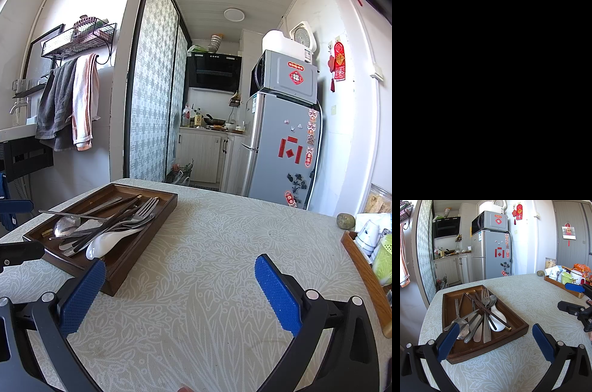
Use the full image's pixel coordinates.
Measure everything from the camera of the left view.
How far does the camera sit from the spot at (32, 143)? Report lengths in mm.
620 millimeters
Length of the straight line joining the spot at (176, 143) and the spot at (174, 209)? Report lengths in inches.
75.6 inches
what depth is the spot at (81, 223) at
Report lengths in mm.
258 millimeters
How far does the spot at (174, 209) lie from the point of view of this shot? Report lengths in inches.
16.0 inches
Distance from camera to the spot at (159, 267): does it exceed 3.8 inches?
yes
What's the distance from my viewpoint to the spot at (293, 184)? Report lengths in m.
0.923 meters
